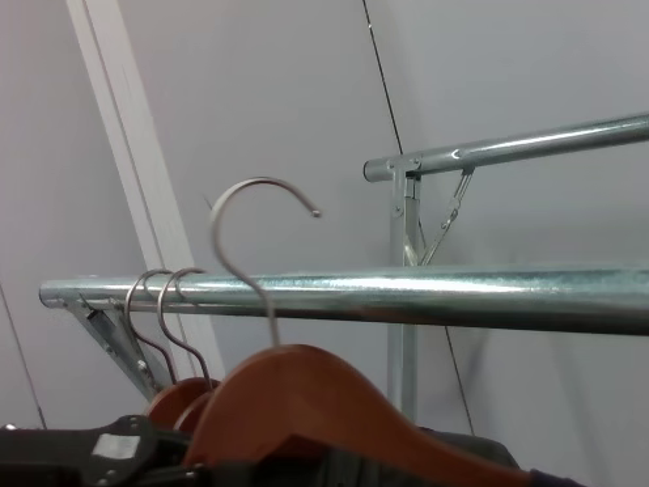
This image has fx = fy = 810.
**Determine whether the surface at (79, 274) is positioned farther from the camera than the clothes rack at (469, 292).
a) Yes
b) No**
a) Yes

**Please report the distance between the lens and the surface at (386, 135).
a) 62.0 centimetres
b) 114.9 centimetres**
b) 114.9 centimetres

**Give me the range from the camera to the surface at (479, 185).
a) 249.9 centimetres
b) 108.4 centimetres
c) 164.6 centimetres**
b) 108.4 centimetres

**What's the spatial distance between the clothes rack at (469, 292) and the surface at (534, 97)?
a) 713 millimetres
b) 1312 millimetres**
a) 713 millimetres

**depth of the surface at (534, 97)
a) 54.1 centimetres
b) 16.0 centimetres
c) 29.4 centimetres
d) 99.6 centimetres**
d) 99.6 centimetres

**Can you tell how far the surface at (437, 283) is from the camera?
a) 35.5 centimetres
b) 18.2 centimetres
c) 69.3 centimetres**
a) 35.5 centimetres

